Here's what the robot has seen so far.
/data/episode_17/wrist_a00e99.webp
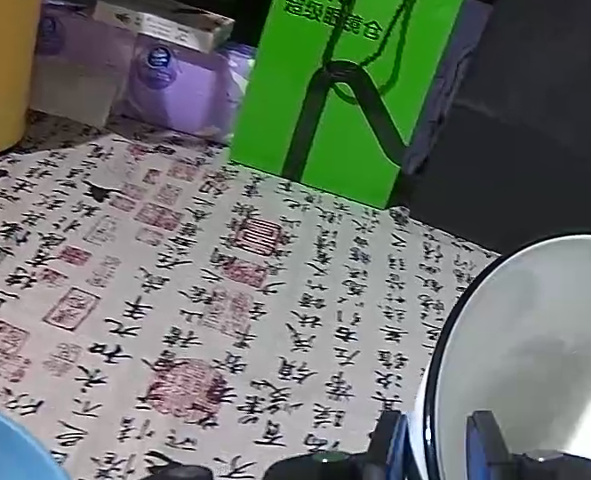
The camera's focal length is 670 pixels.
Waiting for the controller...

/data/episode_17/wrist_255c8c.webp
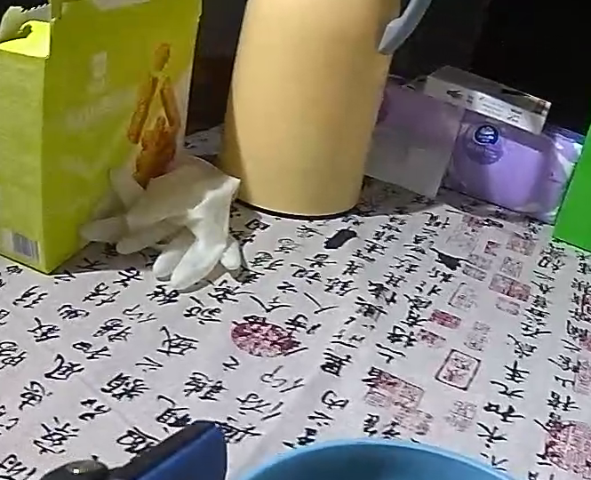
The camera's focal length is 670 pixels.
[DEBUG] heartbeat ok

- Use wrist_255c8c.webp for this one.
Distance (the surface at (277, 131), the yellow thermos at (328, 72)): 70 millimetres.
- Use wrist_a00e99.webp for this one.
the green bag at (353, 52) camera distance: 648 millimetres.
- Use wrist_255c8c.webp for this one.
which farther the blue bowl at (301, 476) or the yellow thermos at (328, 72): The yellow thermos.
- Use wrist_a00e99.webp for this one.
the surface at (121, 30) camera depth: 677 millimetres.
